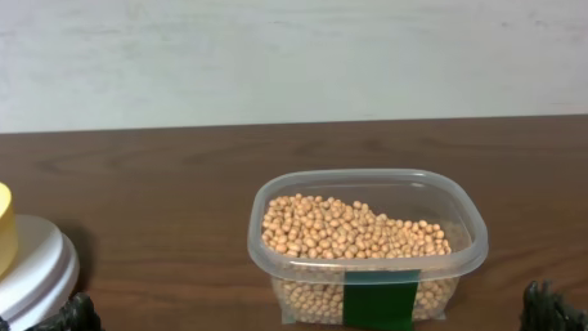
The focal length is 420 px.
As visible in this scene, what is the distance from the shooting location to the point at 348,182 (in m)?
0.337

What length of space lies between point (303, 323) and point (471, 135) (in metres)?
0.381

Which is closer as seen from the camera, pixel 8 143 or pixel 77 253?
pixel 77 253

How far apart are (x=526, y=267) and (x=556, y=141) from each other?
274 millimetres

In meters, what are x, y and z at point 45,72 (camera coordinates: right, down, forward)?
(-0.336, -0.125, 0.576)

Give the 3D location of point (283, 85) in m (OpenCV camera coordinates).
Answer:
(-0.014, -0.109, 0.584)

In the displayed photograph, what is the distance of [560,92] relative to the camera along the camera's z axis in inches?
23.06

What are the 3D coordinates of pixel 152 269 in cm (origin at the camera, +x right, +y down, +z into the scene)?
(-12.2, 9.0, 35.7)

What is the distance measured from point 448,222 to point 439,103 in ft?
1.070

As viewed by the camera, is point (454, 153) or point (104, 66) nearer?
point (454, 153)

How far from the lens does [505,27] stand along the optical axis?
0.544m

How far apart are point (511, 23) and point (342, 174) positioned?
36.9 cm

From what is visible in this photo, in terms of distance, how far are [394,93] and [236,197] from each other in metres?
0.281

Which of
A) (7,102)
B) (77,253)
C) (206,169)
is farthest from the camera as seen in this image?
(7,102)

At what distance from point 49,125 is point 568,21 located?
726 mm

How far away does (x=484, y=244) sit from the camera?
25.8cm

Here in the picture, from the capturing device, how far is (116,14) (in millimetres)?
538

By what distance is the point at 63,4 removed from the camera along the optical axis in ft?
1.749

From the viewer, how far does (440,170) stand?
1.578 feet

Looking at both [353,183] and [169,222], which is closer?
[353,183]

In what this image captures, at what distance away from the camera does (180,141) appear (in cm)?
58.4

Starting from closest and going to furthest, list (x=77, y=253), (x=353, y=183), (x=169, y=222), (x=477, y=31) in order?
(x=353, y=183)
(x=77, y=253)
(x=169, y=222)
(x=477, y=31)

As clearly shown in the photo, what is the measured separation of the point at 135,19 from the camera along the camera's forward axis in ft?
1.778
